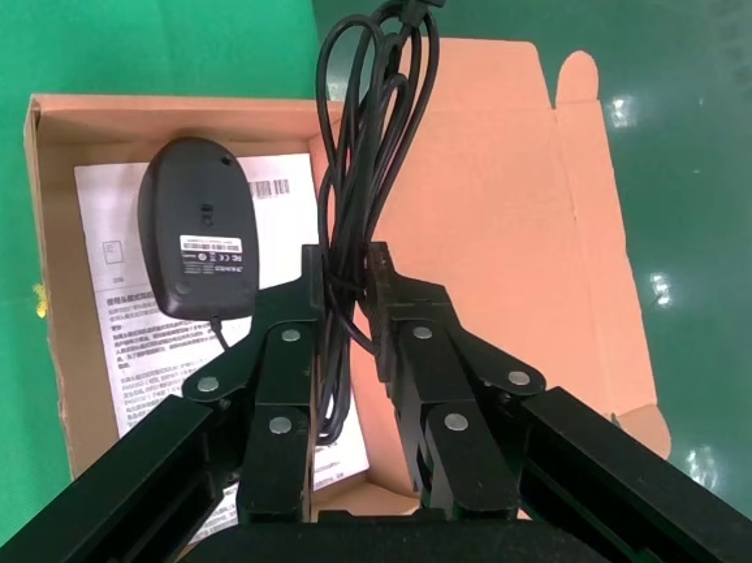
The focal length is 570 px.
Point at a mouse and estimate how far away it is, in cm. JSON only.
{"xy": [199, 228], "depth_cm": 28.1}
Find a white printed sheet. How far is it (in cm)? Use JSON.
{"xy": [126, 329], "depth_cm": 29.2}
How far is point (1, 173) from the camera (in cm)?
27.7
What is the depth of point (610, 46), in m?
0.523
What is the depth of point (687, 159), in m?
0.556
